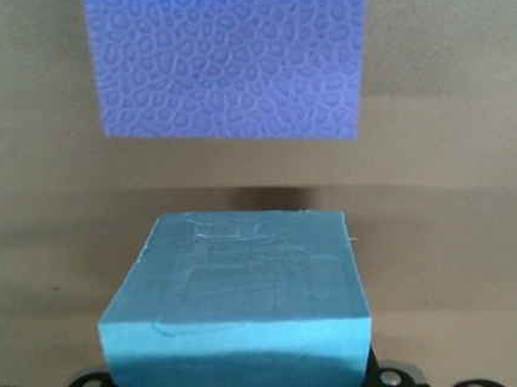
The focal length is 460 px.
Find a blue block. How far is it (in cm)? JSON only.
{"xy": [237, 321], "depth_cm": 10.5}
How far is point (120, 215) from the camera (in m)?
0.200
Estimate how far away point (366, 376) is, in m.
0.116
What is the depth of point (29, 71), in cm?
17.3
